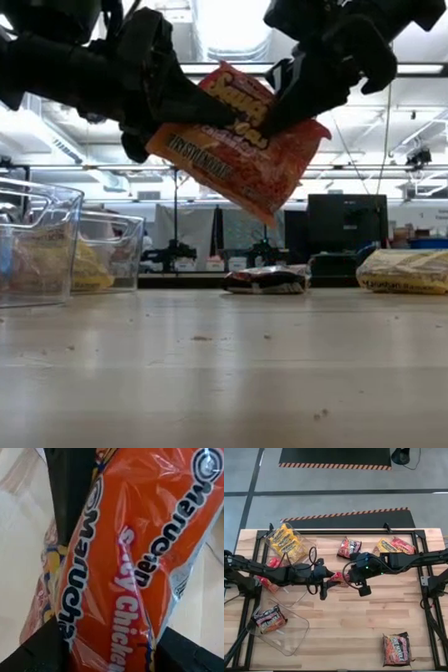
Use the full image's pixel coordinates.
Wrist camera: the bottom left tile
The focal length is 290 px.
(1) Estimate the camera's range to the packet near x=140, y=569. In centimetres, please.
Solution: ~7.4 cm
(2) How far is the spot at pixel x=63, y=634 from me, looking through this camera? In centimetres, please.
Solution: ~8.0 cm
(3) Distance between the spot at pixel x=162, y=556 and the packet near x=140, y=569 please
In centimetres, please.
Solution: ~0.6 cm
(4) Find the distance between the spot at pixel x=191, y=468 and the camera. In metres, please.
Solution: ~0.074 m
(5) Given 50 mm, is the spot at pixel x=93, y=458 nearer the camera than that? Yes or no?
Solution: No
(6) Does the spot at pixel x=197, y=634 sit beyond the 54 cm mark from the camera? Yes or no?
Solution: No
